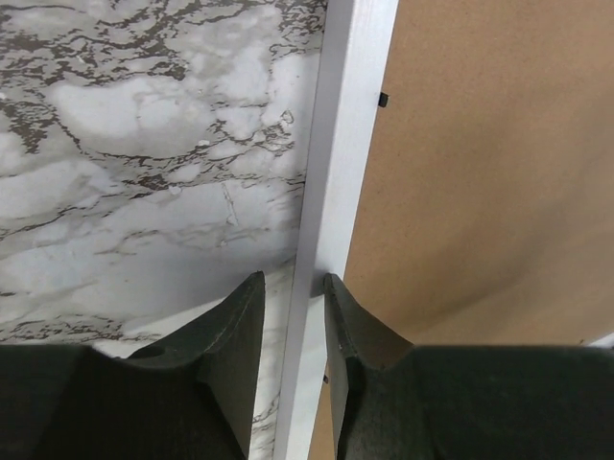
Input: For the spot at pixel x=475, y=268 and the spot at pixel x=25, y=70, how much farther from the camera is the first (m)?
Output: Around 0.116 m deeper.
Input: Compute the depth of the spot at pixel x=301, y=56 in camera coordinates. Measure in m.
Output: Estimated at 0.117 m.
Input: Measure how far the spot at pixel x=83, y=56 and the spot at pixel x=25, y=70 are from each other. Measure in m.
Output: Somewhere around 0.013 m.
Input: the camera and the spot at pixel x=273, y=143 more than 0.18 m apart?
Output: no
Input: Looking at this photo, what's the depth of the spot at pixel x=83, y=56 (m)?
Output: Approximately 0.093 m.
